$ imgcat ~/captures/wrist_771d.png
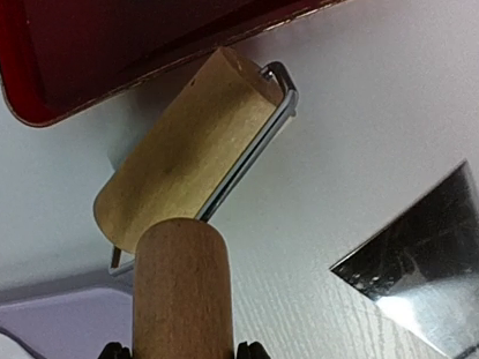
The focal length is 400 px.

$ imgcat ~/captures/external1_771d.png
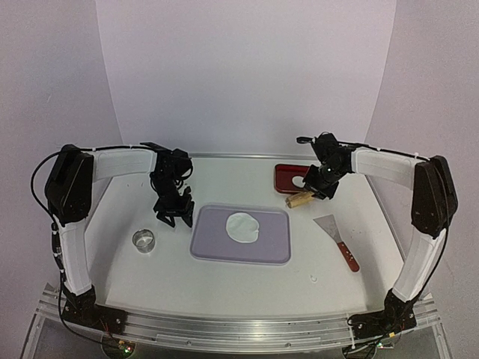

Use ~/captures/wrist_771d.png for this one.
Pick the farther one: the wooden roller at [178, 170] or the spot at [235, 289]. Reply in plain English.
Of the wooden roller at [178, 170] and the spot at [235, 289], the more remote from the camera is the spot at [235, 289].
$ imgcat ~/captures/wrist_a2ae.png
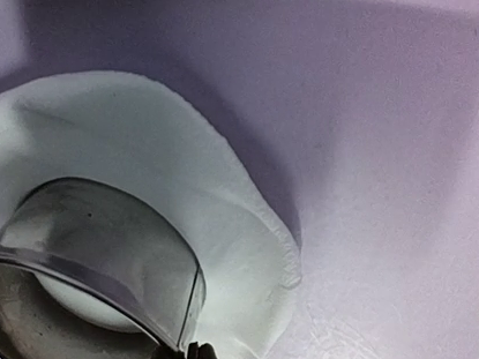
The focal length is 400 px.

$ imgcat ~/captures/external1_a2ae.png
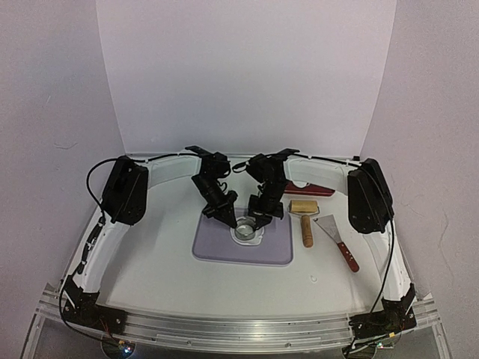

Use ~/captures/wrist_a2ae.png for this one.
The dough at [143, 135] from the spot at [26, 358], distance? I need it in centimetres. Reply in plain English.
The real-world distance between the dough at [143, 135] and the spot at [26, 358] is approximately 8.4 centimeters.
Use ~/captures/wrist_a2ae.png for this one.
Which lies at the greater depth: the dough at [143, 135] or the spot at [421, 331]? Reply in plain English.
Between the dough at [143, 135] and the spot at [421, 331], the object deeper in the scene is the spot at [421, 331].
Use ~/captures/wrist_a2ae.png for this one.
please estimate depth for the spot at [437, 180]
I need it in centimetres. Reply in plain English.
The image puts the spot at [437, 180] at a depth of 9.0 centimeters.
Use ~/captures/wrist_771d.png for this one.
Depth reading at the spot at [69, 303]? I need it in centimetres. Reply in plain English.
The estimated depth of the spot at [69, 303] from the camera is 22.3 centimeters.
